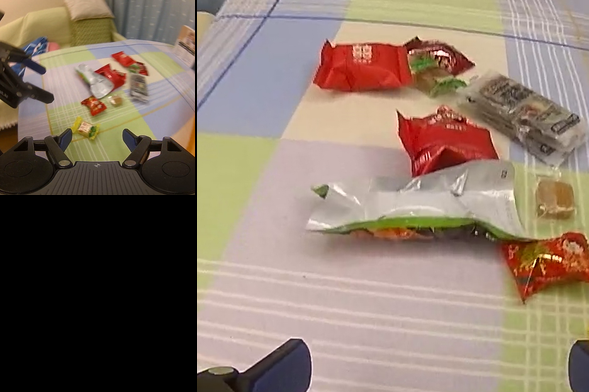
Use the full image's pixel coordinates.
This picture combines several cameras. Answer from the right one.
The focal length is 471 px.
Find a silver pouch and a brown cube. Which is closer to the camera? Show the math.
Silver pouch: at (415, 206), depth ≈ 22.9 cm
Brown cube: at (555, 198), depth ≈ 25.9 cm
Compare the depths: 22.9 < 25.9
Answer: silver pouch
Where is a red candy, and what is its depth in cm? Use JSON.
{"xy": [550, 263], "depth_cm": 22.2}
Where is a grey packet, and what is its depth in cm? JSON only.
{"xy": [522, 114], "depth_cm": 28.9}
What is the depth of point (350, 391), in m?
0.19
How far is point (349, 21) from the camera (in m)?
0.39
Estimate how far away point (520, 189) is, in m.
0.28
